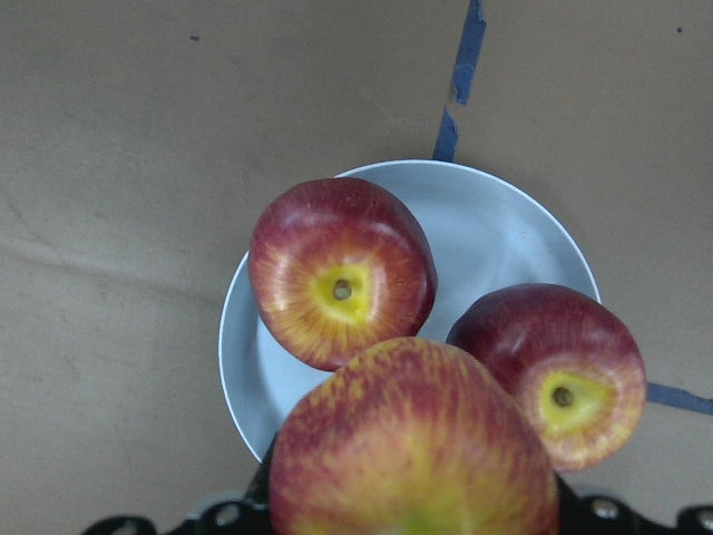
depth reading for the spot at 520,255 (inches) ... 9.9
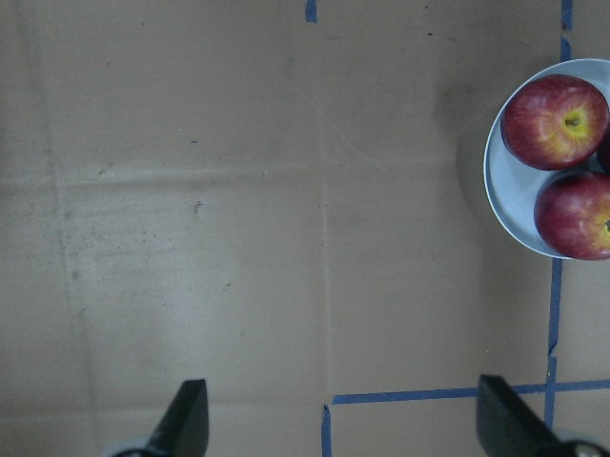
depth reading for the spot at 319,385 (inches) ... 17.9
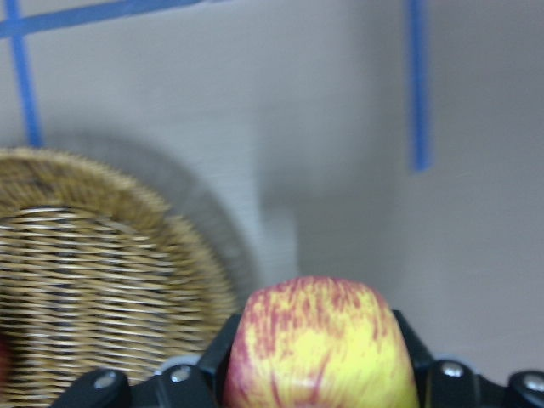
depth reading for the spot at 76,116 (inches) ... 10.0
